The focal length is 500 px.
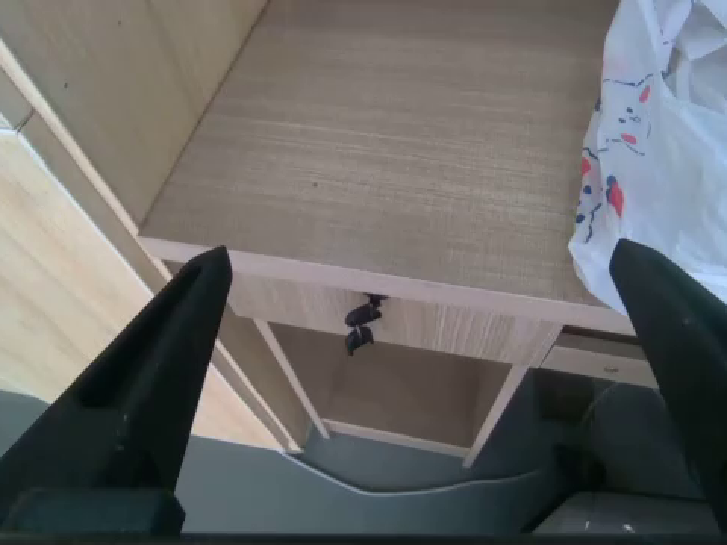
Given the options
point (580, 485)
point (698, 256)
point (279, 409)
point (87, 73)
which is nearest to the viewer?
point (698, 256)

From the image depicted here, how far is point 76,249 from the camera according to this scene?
0.353 m

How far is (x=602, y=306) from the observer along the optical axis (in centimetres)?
30.2

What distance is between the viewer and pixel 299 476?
0.882 metres

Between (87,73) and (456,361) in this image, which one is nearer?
(87,73)

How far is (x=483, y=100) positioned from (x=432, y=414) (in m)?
0.558

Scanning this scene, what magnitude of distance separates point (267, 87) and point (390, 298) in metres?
0.208

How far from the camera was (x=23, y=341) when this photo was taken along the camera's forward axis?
57.1 cm

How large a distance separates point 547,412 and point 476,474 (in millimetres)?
179

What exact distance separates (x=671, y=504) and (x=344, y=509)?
0.552 meters

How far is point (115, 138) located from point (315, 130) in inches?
5.60

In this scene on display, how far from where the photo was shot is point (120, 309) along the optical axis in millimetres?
432

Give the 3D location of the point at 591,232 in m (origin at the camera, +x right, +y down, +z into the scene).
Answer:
(0.138, -0.024, 0.299)

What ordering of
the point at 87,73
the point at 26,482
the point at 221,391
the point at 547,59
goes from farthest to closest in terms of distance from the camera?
the point at 221,391, the point at 547,59, the point at 87,73, the point at 26,482

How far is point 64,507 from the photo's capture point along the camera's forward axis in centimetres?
6.3

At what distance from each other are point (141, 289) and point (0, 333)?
29.0 cm

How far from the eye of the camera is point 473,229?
334mm

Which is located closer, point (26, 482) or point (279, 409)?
point (26, 482)

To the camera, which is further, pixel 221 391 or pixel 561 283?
pixel 221 391

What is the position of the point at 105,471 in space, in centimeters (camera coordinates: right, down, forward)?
(-3.7, 2.8, 7.1)

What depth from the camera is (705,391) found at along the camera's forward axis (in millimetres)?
88

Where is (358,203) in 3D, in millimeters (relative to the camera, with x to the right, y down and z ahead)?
(-3, -48, 350)

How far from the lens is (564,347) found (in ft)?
1.257
